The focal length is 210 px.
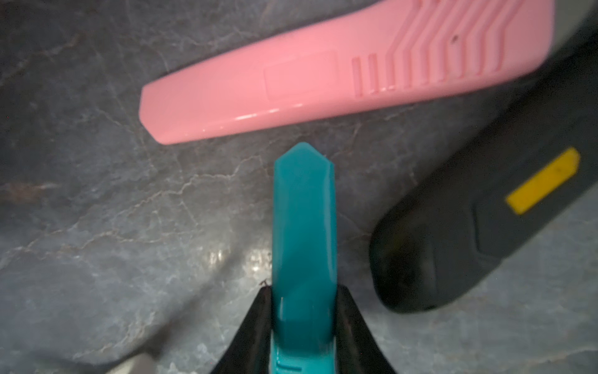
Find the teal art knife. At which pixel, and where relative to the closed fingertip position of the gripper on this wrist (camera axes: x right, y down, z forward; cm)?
(304,227), offset (0.1, -3.4, -1.2)

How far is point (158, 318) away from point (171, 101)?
0.110 m

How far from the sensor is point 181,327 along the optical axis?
4.61 inches

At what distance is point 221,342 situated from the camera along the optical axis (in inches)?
4.57

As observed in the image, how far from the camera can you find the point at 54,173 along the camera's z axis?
107mm

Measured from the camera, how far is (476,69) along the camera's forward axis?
6.5cm

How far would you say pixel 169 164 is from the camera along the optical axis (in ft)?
0.324

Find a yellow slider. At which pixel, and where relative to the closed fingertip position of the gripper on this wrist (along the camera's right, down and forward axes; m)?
[543, 181], offset (0.073, -0.051, -0.032)

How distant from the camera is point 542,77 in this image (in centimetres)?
7.4

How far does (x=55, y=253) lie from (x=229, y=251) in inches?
4.07

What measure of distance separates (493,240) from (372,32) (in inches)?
2.90

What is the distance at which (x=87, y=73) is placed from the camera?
0.311 feet

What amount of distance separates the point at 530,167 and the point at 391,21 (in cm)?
6.0

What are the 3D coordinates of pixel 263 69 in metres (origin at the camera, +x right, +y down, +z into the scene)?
(-0.014, -0.039, 0.077)

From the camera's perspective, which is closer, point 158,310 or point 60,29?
point 60,29

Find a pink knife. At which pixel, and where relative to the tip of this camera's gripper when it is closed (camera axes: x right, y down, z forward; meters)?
[323, 80], offset (0.008, -0.084, -0.022)

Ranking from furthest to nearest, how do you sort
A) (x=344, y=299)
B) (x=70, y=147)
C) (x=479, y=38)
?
(x=70, y=147) → (x=344, y=299) → (x=479, y=38)

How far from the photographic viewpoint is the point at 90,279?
0.118m

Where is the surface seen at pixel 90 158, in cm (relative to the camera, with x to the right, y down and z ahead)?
(-10.4, -1.1, 10.3)

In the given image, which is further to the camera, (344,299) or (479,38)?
(344,299)
